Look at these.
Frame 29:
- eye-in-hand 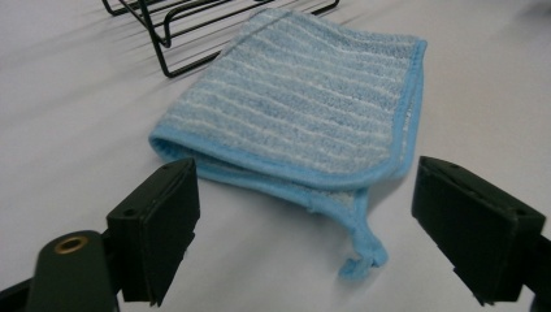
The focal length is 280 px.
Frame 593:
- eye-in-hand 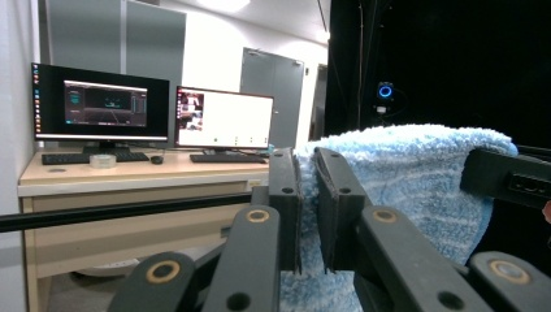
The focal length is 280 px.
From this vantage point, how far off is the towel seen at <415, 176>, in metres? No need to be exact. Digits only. 0.15
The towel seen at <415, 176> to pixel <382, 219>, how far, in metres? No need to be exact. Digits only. 0.09
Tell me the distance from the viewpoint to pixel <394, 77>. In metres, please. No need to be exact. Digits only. 1.42
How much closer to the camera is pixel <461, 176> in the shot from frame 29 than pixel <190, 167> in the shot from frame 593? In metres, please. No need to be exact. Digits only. 1.38
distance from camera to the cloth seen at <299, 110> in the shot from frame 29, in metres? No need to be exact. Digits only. 0.18
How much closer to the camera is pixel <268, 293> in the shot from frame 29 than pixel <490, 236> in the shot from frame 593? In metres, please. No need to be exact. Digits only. 0.96
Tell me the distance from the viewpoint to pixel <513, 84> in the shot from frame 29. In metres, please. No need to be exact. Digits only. 0.25
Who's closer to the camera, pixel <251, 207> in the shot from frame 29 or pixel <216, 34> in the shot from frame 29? pixel <251, 207> in the shot from frame 29
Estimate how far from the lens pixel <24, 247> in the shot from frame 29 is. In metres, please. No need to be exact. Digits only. 0.14
